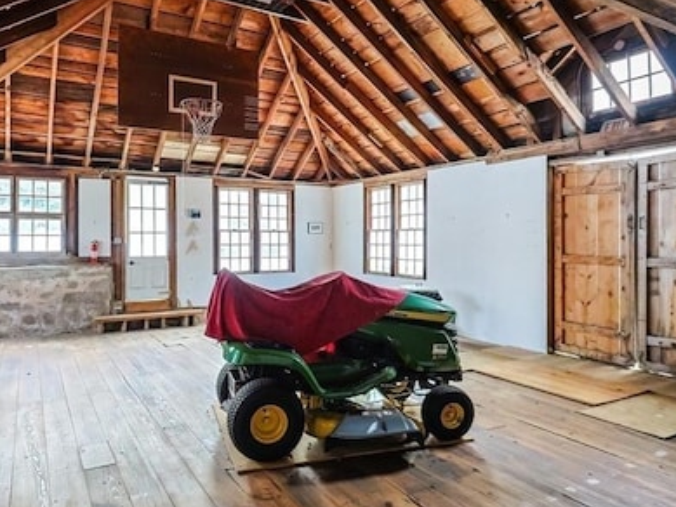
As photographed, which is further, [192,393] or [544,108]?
[544,108]

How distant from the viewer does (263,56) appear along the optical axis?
289 inches

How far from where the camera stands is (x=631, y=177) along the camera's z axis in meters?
5.69

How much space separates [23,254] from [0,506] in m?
6.00

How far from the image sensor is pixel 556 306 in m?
6.47

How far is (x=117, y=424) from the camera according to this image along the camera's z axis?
13.0 feet

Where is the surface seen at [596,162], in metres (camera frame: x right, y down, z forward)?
(2.93, -1.06, 5.97)

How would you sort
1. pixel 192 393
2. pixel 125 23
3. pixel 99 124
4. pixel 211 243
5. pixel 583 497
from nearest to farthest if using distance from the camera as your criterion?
pixel 583 497
pixel 192 393
pixel 125 23
pixel 99 124
pixel 211 243

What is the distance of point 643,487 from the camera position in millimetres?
3136

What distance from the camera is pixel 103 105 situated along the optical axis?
23.9 ft

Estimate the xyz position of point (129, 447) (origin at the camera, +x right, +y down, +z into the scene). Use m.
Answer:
(-1.46, 1.34, 3.53)

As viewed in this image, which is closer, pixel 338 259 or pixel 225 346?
pixel 225 346

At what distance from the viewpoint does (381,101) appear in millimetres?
7524

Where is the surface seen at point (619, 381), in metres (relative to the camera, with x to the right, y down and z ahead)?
(2.75, 1.24, 5.31)

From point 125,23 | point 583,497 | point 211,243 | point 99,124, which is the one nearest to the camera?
point 583,497

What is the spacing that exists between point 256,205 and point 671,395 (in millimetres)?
7053

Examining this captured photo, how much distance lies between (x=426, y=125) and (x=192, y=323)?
495 centimetres

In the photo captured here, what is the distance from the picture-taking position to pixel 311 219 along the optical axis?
10251 mm

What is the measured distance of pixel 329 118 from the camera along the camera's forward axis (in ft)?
28.3

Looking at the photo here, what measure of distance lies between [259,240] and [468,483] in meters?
7.27

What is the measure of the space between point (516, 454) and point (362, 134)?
5.93 metres

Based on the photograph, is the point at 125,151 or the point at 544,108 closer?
the point at 544,108

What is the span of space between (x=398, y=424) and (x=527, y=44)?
4.16 meters
